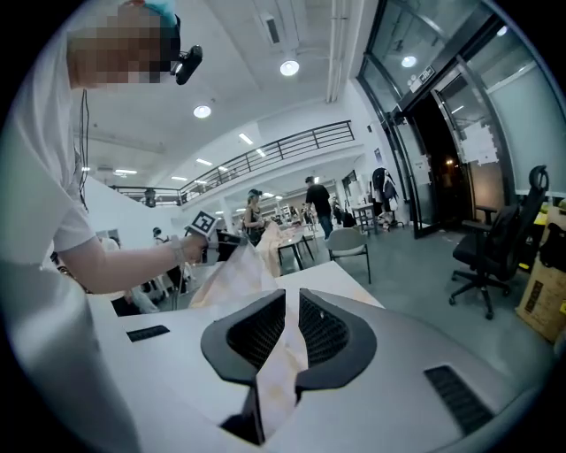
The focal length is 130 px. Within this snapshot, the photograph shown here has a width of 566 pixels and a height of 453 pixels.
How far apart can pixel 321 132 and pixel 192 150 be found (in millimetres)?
5377

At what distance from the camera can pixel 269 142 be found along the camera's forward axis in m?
4.393

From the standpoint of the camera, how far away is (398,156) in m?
2.566

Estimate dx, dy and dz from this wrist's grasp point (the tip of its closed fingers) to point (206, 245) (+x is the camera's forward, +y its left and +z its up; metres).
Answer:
(0.224, 0.218, 0.002)

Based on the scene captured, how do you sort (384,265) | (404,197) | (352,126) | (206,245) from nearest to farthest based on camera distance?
(206,245)
(384,265)
(404,197)
(352,126)

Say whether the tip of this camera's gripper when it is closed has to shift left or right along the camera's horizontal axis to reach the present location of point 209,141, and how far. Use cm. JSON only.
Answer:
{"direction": "left", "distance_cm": 326.8}

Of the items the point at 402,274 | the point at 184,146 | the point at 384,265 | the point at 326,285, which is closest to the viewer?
the point at 326,285

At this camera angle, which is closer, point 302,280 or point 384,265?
point 302,280

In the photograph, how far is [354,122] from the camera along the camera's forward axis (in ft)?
11.231

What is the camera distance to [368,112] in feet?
8.415

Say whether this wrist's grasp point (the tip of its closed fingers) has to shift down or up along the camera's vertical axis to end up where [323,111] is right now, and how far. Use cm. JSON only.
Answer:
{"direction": "up", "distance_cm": 411.6}

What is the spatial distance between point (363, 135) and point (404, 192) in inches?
82.00

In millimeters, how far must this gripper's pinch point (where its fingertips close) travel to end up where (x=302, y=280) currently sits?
579

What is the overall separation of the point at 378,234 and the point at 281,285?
10.489 feet

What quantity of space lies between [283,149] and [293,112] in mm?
1552

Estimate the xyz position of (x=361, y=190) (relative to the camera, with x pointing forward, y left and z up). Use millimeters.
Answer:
(4199, -2451, 1238)

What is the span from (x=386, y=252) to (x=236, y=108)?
6.369 metres

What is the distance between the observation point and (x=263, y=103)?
3.774 meters

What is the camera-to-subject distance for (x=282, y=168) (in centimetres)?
416.6

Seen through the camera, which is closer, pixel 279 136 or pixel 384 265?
pixel 384 265

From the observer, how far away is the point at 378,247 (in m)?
2.284

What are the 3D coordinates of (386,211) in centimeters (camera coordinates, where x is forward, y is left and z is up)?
(286.4, -238.2, 36.7)

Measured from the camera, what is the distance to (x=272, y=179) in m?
4.394

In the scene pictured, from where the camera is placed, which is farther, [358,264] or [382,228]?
[382,228]

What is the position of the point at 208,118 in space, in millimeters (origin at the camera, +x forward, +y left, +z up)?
(4010, 3239, 4345)

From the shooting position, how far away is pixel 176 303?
1928 millimetres

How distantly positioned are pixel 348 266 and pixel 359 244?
2.638ft
